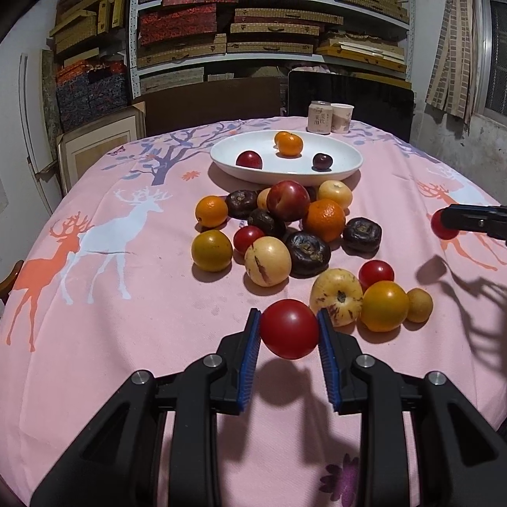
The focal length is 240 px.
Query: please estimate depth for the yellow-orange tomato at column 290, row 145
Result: 39.4 cm
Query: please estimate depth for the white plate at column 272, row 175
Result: 28.6 cm
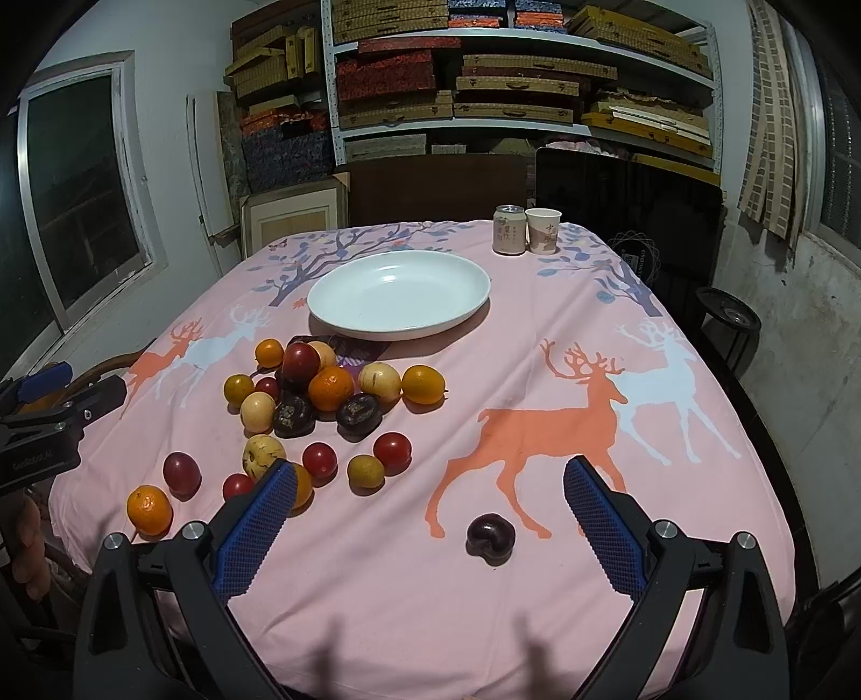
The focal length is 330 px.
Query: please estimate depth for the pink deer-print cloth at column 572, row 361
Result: 35.4 cm
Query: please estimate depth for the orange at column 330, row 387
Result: 29.9 cm
